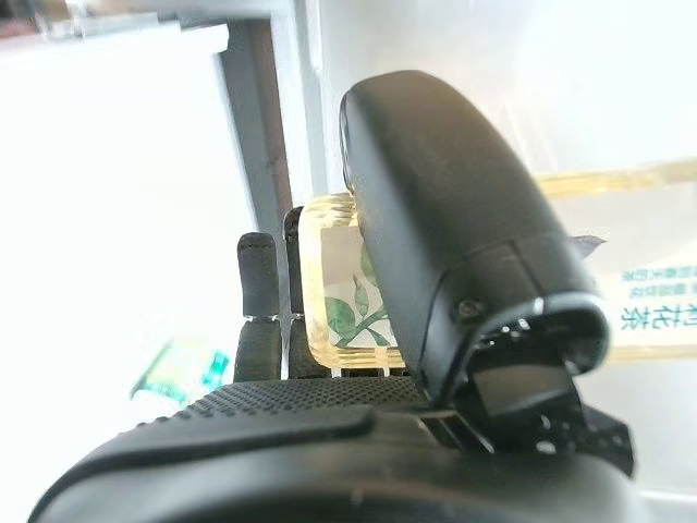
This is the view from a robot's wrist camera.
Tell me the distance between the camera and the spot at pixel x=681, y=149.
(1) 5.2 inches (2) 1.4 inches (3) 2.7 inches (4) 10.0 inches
4

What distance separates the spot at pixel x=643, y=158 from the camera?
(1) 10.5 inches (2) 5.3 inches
1

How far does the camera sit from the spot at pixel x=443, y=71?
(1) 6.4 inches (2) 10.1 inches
2

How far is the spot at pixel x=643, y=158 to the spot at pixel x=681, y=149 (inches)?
1.0 inches.

